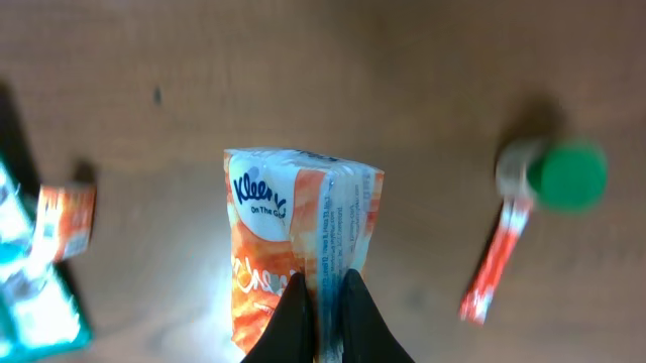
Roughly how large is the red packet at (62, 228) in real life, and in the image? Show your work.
Physical size: about 7.9 cm
Edges: (59, 260), (68, 187)
Size in the image = sqrt((68 - 59)^2 + (260 - 187)^2) = 74 px
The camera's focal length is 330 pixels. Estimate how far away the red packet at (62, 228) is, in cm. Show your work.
Distance = focal length * physical size / size in the image = 330 * 7.9 / 74 = 35.2 cm
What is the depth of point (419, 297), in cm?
41.0
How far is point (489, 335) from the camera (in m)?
0.42
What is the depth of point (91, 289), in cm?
39.9
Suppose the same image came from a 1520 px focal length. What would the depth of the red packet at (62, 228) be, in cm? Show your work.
Distance = focal length * physical size / size in the image = 1520 * 7.9 / 74 = 162.3 cm
